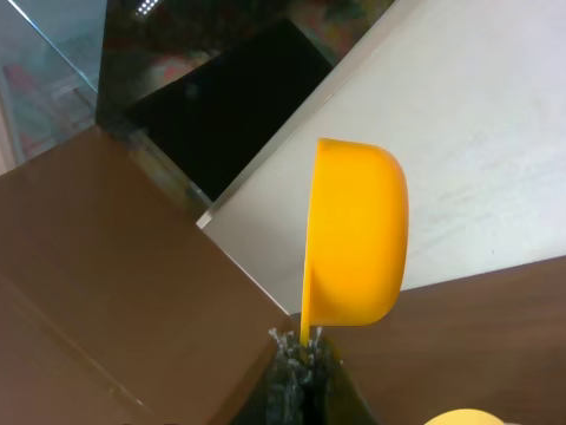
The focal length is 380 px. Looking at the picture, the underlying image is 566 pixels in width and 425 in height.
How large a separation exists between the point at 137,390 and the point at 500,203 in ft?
2.805

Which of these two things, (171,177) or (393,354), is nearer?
(393,354)

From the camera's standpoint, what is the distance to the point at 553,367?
367 millimetres

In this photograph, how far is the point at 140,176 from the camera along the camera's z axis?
109.7 cm

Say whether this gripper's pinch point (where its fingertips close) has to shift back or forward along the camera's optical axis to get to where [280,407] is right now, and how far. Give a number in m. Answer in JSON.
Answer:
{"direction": "back", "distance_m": 0.035}

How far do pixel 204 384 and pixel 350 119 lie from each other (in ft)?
2.457

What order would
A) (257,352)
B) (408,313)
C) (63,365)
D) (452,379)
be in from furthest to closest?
(257,352)
(63,365)
(408,313)
(452,379)

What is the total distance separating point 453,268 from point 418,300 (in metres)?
0.090

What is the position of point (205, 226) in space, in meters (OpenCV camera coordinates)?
(-0.215, 0.038, 1.098)

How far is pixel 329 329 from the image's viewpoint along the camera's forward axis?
83.5cm

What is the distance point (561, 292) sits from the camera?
0.431 m

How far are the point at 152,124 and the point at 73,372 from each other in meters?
0.651

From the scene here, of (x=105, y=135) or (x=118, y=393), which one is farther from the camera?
(x=105, y=135)

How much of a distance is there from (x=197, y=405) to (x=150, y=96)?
819mm

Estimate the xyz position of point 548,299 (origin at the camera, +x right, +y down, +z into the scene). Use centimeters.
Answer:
(32.3, 10.5, 43.8)

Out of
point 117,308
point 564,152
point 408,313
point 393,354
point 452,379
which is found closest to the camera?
point 564,152

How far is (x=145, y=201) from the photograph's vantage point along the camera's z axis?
1077 mm

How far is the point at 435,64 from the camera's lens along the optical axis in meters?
0.431

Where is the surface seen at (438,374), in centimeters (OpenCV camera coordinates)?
(20.3, 21.2, 48.4)

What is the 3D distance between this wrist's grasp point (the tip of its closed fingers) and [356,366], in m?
0.606

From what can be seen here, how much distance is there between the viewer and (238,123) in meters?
1.053

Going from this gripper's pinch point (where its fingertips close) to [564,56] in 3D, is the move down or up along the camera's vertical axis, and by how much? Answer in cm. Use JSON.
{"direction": "up", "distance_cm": 18.6}

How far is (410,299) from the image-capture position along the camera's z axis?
68.2cm

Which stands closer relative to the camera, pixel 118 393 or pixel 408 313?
pixel 408 313

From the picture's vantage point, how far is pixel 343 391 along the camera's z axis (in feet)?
0.208

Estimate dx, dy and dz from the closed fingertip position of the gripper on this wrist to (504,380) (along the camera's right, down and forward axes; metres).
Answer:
(0.235, 0.150, 0.305)

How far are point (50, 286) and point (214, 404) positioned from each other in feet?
1.553
